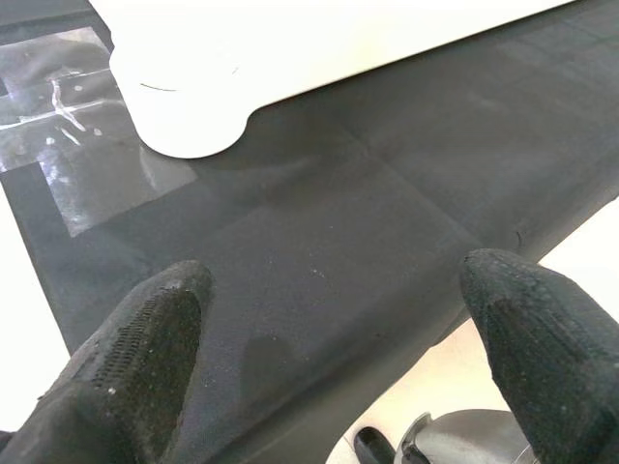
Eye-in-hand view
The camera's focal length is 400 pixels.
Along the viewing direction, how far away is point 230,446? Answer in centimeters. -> 15.2
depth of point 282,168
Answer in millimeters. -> 232
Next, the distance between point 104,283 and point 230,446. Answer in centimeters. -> 9.0
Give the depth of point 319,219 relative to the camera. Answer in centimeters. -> 21.7
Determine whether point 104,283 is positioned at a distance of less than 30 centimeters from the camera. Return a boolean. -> true
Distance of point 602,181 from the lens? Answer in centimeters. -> 26.0
